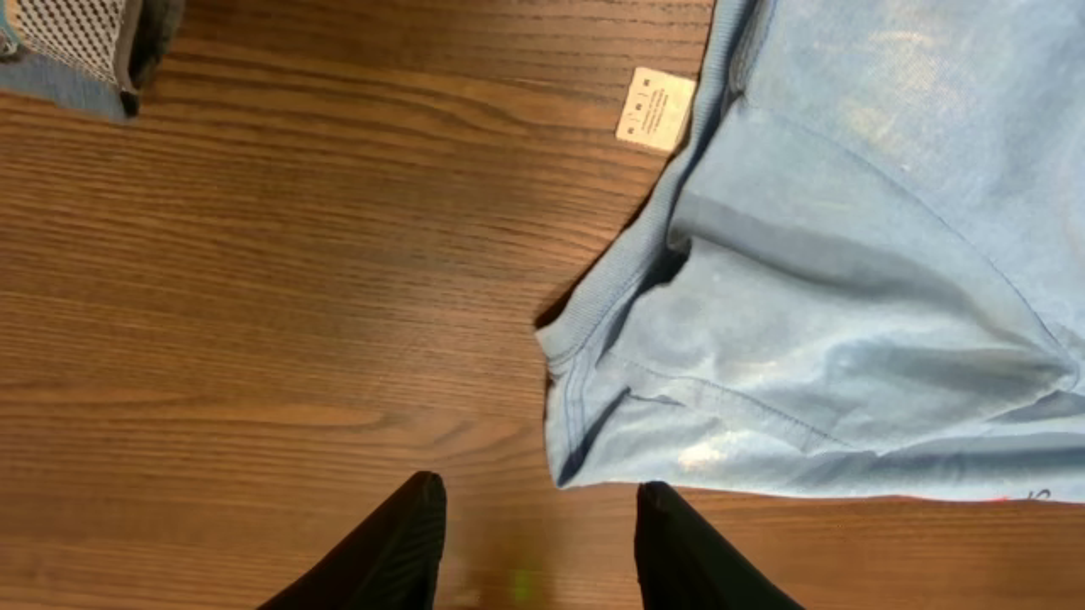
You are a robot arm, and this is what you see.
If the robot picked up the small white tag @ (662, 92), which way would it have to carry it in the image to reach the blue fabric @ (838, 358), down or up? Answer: Down
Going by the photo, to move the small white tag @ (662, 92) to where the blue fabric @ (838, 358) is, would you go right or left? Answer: Right
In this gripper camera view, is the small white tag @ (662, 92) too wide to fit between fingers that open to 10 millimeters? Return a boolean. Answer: True
